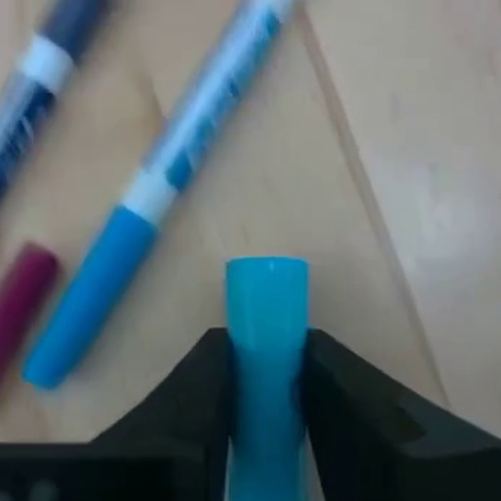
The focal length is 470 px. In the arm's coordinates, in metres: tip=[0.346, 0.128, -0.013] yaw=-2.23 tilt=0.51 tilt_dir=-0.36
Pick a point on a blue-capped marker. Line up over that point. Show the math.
Blue-capped marker: at (96, 314)
Where the gripper would land: (265, 343)
Error right in the picture ≈ -0.038 m
Error up in the picture ≈ 0.007 m
Picture right, in the arm's axes = (cos(yaw), sin(yaw)) = (cos(-2.23), sin(-2.23)) = (-0.612, -0.790)
Picture up, in the arm's axes = (-sin(yaw), cos(yaw)) = (0.790, -0.612)
Move = error right × picture right + error up × picture up = -0.038 × (-0.612, -0.790) + 0.007 × (0.790, -0.612) = (0.029, 0.026) m
Goal = tip + move = (0.346, 0.128) + (0.029, 0.026) = (0.375, 0.154) m
Length of the move = √(0.029² + 0.026²) = 0.039 m
Lined up already (within 0.02 m)? 0.039 ≥ 0.02, so no
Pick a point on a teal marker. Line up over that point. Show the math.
Teal marker: at (266, 314)
Where the gripper would land: (265, 343)
Error right in the picture ≈ 0.002 m
Error up in the picture ≈ 0.006 m
Picture right, in the arm's axes = (cos(yaw), sin(yaw)) = (cos(-2.23), sin(-2.23)) = (-0.612, -0.790)
Picture up, in the arm's axes = (-sin(yaw), cos(yaw)) = (0.790, -0.612)
Move = error right × picture right + error up × picture up = 0.002 × (-0.612, -0.790) + 0.006 × (0.790, -0.612) = (0.004, -0.005) m
Goal = tip + move = (0.346, 0.128) + (0.004, -0.005) = (0.350, 0.123) m
Length of the move = √(0.004² + (-0.005)²) = 0.006 m
Lined up already (within 0.02 m)? 0.006 < 0.02, so yes
